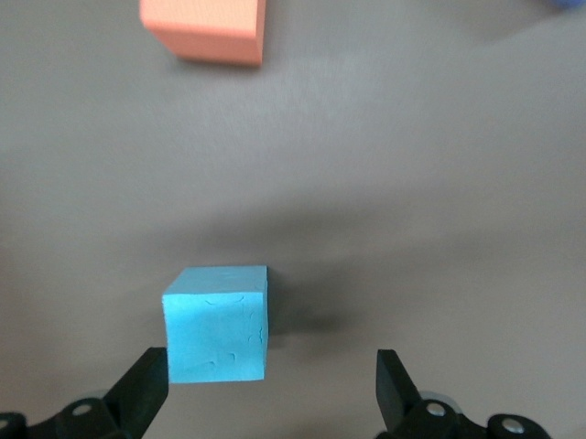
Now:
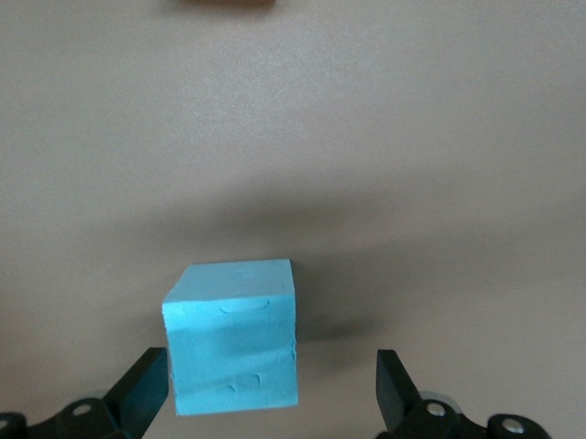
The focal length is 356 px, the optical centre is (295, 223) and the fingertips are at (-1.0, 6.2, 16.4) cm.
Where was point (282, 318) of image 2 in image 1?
[252, 310]
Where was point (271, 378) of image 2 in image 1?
[243, 356]
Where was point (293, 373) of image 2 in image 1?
[260, 353]
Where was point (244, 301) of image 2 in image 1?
[224, 295]
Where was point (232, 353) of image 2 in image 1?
[213, 336]
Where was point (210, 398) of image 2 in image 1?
[196, 370]
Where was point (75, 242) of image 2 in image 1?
[95, 246]
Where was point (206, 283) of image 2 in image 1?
[197, 281]
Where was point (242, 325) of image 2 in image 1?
[222, 314]
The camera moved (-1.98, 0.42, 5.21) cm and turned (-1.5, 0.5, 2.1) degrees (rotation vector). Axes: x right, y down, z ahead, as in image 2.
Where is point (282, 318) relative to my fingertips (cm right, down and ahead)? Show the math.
Match in image 1: (252, 310)
Lens distortion: small
Corrected for the turn = (252, 310) rotated by (1.5, -0.5, -2.1) degrees = (252, 302)
Disparity in x = 252 - 282 = -30 px
Pixels from centre = 252 - 295 = -43 px
Depth = (focal length * move right - pixels from centre * move ahead) / disparity = (356 * (-1.98) - (-43) * 5.21) / (-30) = (-704.88 - (-224.03)) / (-30) = -480.85 / (-30) = 16.0 cm
Right of the camera = (x - centre x) * depth / focal length = (282 - 295) * 16.0 / 356 = -0.6 cm
Down from the camera = (y - centre y) * depth / focal length = (318 - 223) * 16.0 / 356 = 4.3 cm
Offset = (right, down, depth) - fingertips = (-0.6, 4.3, 16.0) - (-1.0, 6.2, 16.4) = (0.4, -1.9, -0.4) cm
Between the fingers? no
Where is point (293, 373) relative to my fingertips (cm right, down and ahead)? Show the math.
Match in image 1: (260, 353)
Lens distortion: small
Corrected for the turn = (260, 353) rotated by (1.5, -0.5, -2.1) degrees = (262, 344)
Disparity in x = 262 - 293 = -31 px
Pixels from centre = 262 - 295 = -33 px
Depth = (focal length * move right - pixels from centre * move ahead) / disparity = (356 * (-1.98) - (-33) * 5.21) / (-31) = (-704.88 - (-171.93)) / (-31) = -532.95 / (-31) = 17.2 cm
Right of the camera = (x - centre x) * depth / focal length = (293 - 295) * 17.2 / 356 = -0.1 cm
Down from the camera = (y - centre y) * depth / focal length = (373 - 223) * 17.2 / 356 = 7.2 cm
Offset = (right, down, depth) - fingertips = (-0.1, 7.2, 17.2) - (-1.0, 6.2, 16.4) = (0.9, 1.0, 0.8) cm
Between the fingers? maybe
